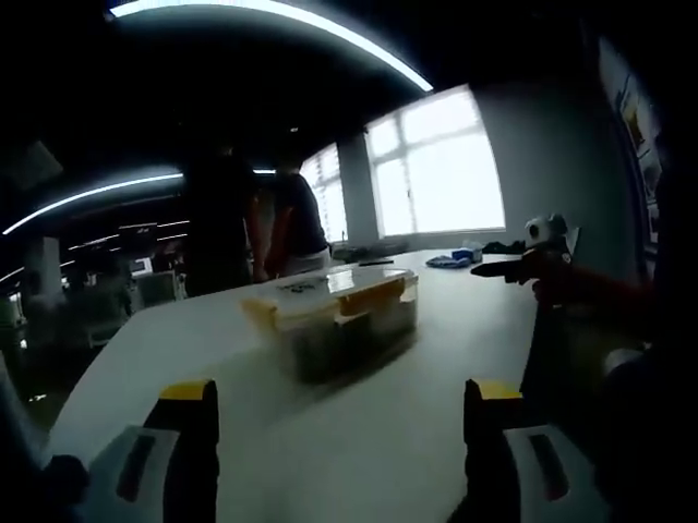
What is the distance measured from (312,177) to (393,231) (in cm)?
217.8

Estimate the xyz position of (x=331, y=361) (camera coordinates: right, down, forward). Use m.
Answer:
(-0.017, 0.098, 0.252)

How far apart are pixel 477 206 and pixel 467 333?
235.7 centimetres

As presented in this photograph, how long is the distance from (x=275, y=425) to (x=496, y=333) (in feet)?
0.979

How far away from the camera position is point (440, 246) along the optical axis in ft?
8.408

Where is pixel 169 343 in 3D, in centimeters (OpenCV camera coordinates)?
(-36.5, 14.2, 36.1)

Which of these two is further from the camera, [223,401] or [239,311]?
[239,311]

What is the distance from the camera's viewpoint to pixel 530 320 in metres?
0.274

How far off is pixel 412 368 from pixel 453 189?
2.585 m

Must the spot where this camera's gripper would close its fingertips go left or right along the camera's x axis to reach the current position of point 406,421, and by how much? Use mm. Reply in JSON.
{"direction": "right", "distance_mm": 52}

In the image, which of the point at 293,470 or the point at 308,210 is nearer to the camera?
the point at 293,470

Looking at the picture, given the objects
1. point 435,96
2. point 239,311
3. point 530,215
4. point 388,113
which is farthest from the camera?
point 388,113

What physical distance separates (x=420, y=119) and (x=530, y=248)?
283.7 cm

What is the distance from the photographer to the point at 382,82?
7.232 feet

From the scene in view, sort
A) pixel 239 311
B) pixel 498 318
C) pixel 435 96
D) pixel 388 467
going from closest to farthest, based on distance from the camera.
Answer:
1. pixel 388 467
2. pixel 498 318
3. pixel 239 311
4. pixel 435 96

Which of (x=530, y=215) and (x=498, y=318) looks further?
(x=530, y=215)

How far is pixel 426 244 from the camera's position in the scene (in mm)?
2700

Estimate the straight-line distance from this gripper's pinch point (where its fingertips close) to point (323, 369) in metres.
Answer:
0.140

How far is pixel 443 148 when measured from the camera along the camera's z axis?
87.20 inches

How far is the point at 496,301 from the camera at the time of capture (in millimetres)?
394

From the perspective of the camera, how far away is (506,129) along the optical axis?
5.108 feet

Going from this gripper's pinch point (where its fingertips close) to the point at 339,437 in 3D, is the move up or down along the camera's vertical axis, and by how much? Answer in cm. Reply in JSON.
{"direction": "down", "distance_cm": 7.7}

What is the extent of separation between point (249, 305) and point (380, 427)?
0.722ft

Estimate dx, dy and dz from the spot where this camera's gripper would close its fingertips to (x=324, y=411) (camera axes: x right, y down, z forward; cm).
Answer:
(-1.7, 7.4, 6.0)

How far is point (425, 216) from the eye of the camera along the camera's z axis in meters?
2.644

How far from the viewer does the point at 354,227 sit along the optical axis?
3572mm

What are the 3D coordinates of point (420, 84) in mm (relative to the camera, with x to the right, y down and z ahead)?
(790, -2011, 1700)
